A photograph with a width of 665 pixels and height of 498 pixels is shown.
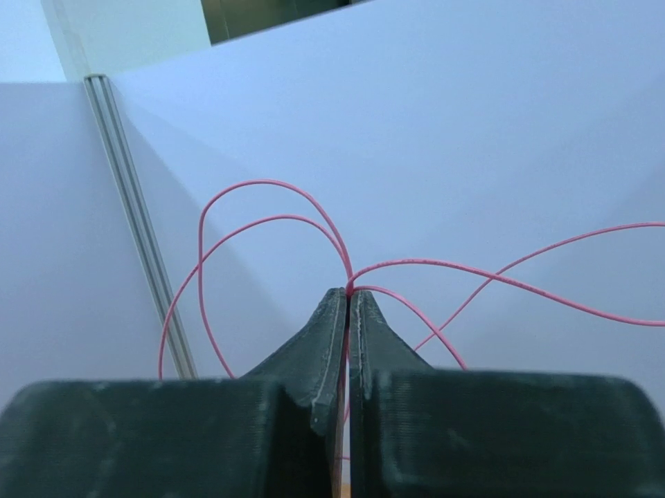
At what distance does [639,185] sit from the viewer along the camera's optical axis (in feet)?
1.845

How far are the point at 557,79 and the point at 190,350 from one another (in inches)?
36.07

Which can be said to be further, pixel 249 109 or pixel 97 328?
pixel 97 328

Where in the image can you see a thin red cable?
(533, 290)

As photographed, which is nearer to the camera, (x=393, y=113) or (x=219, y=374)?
(x=393, y=113)

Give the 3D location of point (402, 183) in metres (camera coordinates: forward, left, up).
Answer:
(0.699, -0.111, 0.103)

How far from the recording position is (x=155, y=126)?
860mm

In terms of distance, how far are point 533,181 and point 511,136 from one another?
2.78 inches

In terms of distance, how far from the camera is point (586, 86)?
54.7 cm

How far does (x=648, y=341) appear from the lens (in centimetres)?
63.0

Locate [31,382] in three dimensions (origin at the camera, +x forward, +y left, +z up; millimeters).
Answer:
(761, 506, -226)

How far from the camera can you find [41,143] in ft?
2.572

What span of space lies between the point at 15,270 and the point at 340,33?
0.645 metres

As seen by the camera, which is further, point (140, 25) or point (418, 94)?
point (140, 25)

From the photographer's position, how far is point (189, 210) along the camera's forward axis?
0.899 meters

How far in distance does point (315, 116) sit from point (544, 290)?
44.6cm

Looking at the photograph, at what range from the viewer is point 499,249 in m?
0.672

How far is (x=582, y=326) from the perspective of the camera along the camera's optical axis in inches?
26.10
